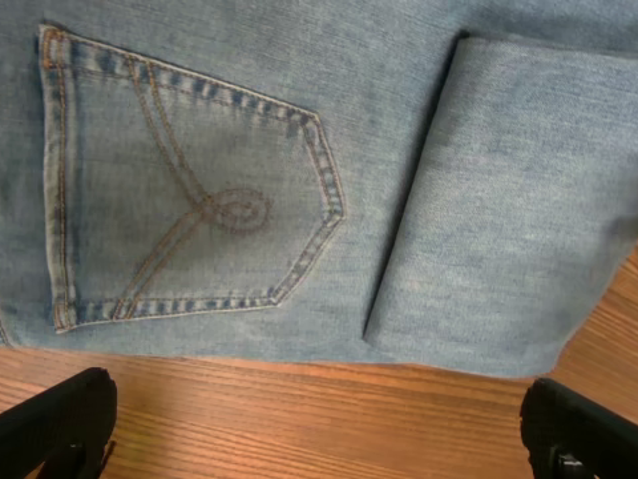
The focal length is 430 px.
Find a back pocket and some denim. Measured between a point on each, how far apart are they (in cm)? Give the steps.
Back pocket: at (194, 204), depth ≈ 21.6 cm
Denim: at (327, 180), depth ≈ 23.3 cm
Difference across the image ≈ 6.8 cm
Depth difference = 23.3 - 21.6 = 1.7 cm
Distance = sqrt(difference across the image^2 + depth difference^2) = sqrt(6.8^2 + 1.7^2) = 7.0 cm
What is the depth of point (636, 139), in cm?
22.2
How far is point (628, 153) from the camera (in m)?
0.225
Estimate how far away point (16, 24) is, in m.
0.170
